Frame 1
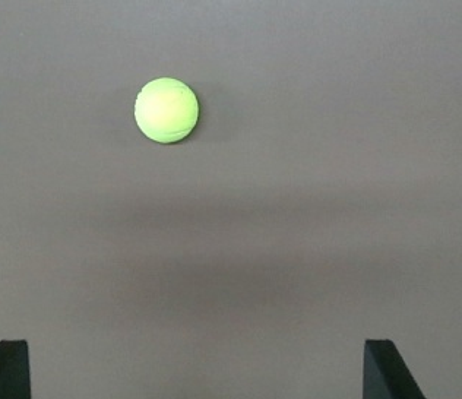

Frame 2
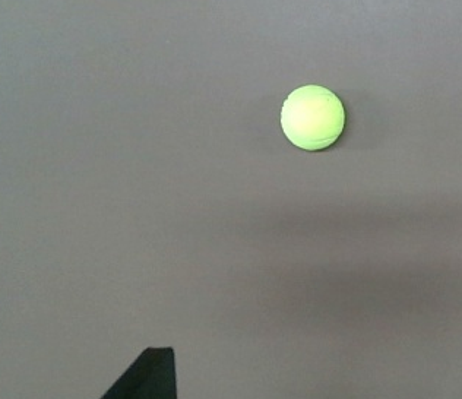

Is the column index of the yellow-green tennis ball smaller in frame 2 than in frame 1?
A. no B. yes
A.

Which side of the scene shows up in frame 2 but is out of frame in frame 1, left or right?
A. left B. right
A.

